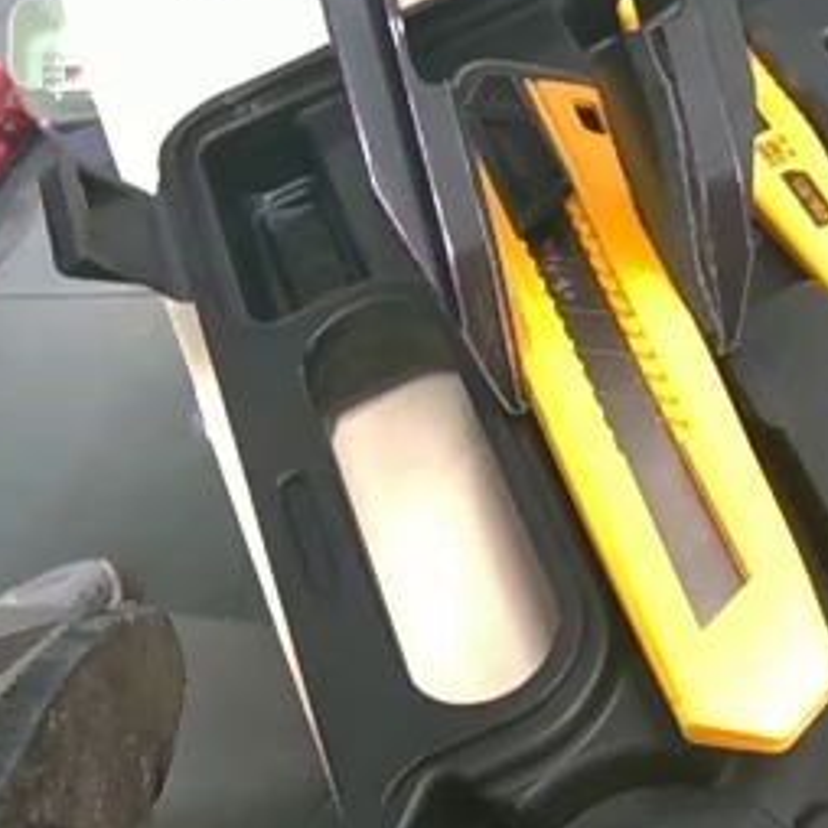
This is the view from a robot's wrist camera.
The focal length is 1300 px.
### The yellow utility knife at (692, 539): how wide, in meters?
0.028 m.

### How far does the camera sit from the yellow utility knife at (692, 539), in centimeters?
18.8 cm.

